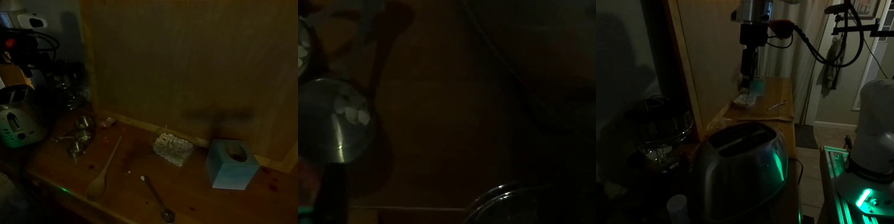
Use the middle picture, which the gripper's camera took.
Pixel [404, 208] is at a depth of 49.6 cm.
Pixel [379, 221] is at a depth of 47.6 cm.
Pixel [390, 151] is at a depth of 46.3 cm.
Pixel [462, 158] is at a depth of 48.0 cm.
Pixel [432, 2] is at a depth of 40.3 cm.
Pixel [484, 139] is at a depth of 47.3 cm.
